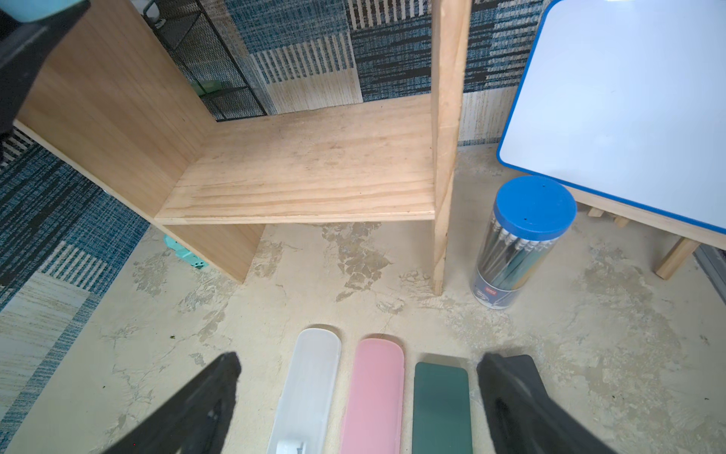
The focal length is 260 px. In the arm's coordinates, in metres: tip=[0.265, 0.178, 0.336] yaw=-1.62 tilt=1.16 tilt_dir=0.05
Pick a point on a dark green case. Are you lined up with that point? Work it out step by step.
Dark green case: at (442, 417)
Where the gripper would land if lowered straight down: (411, 426)
Gap right in the image ≈ 0.042 m
Gap up in the image ≈ 0.010 m
Image right, in the arm's axes = (cos(yaw), sin(yaw)) = (cos(-1.62), sin(-1.62)) = (-0.049, -0.999)
Image up, in the arm's axes = (-sin(yaw), cos(yaw)) = (0.999, -0.049)
Move = gap right × image right + gap up × image up = 0.042 × (-0.049, -0.999) + 0.010 × (0.999, -0.049) = (0.008, -0.042) m
Target = tip + move = (0.265, 0.178) + (0.008, -0.042) = (0.273, 0.136) m
Length of the move = √(0.008² + (-0.042)²) = 0.043 m
Lined up (within 0.02 m)? 0.043 ≥ 0.02, so no
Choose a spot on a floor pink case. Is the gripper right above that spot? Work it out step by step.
Floor pink case: at (371, 423)
Where the gripper would land if lowered straight down: (411, 426)
Gap right in the image ≈ -0.053 m
Gap up in the image ≈ 0.004 m
Image right, in the arm's axes = (cos(yaw), sin(yaw)) = (cos(-1.62), sin(-1.62)) = (-0.049, -0.999)
Image up, in the arm's axes = (-sin(yaw), cos(yaw)) = (0.999, -0.049)
Move = gap right × image right + gap up × image up = -0.053 × (-0.049, -0.999) + 0.004 × (0.999, -0.049) = (0.007, 0.053) m
Target = tip + move = (0.265, 0.178) + (0.007, 0.053) = (0.272, 0.231) m
Length of the move = √(0.007² + 0.053²) = 0.053 m
Lined up (within 0.02 m)? 0.053 ≥ 0.02, so no
